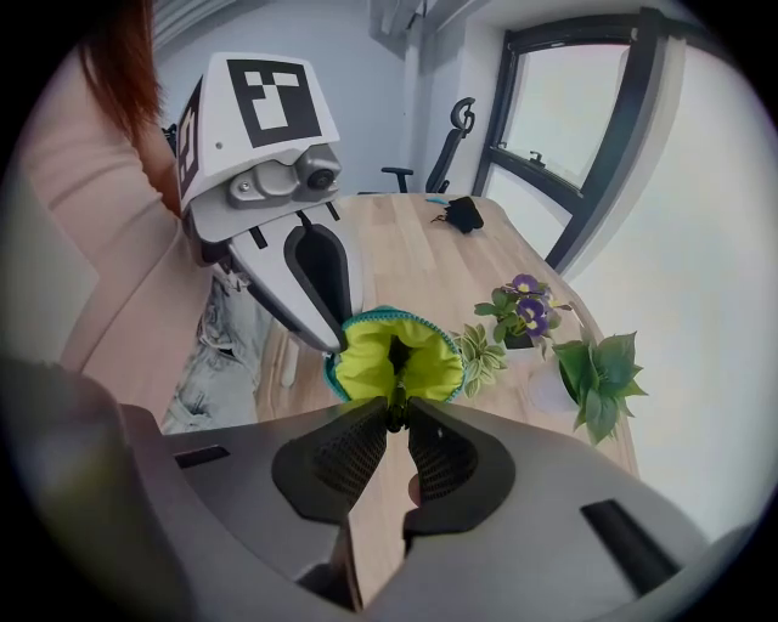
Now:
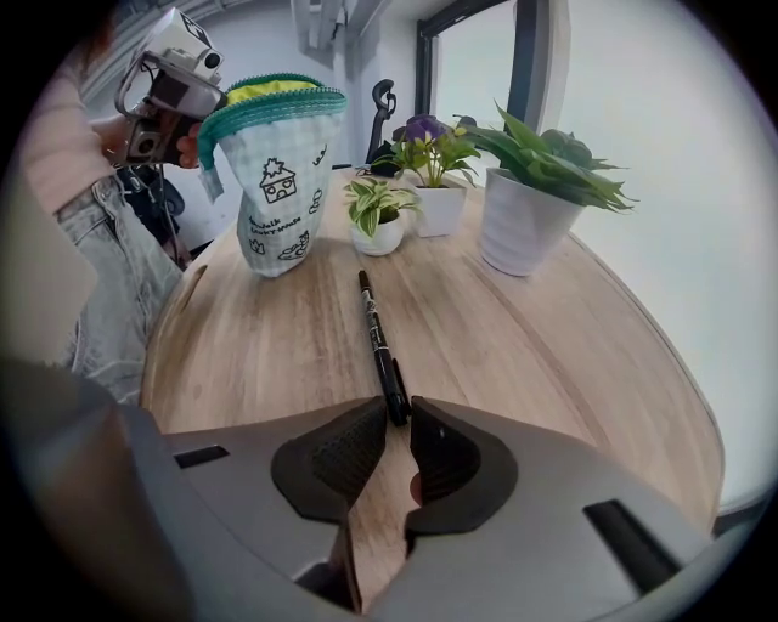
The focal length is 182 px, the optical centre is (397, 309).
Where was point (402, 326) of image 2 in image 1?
hidden
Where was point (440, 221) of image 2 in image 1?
[510, 358]
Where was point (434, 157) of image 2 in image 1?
[528, 328]
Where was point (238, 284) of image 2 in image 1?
hidden
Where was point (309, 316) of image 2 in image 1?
hidden
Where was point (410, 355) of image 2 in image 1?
hidden
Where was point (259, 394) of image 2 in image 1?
[390, 475]
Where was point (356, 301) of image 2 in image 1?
hidden
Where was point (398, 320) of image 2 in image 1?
hidden
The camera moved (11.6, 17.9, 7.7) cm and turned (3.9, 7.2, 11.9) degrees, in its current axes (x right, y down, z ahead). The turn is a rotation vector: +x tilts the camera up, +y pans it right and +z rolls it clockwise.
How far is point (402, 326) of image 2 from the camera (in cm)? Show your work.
Same point in image 1: hidden, so can't triangulate
Estimated depth ~ 14.7 cm
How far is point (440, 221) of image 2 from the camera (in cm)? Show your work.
Same point in image 1: (510, 358)
Lens distortion: too large to triangulate
Estimated depth ~ 22.0 cm
